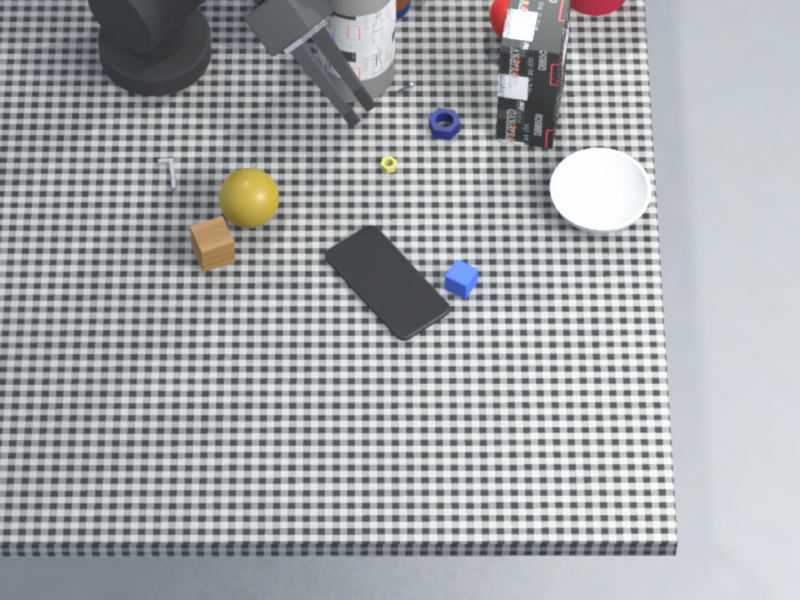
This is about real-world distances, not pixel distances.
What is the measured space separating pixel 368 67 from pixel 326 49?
0.12m

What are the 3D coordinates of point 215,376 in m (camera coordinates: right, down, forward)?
(-0.200, 0.083, 3.766)

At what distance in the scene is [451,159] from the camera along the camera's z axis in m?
3.94

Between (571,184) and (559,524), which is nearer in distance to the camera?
(559,524)

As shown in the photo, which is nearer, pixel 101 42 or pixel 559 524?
pixel 559 524

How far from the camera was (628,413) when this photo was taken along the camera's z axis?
12.283ft

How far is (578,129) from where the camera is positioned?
3960mm

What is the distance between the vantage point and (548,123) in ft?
12.81

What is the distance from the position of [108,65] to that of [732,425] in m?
1.05

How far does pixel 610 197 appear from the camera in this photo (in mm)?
3902

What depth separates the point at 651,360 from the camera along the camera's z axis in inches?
148.93

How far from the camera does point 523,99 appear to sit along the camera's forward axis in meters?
3.88

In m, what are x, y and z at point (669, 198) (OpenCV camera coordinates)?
(0.368, -0.139, 4.747)

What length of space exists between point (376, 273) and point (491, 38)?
36.4 cm

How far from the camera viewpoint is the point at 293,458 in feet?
12.16

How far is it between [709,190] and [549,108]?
0.91 meters
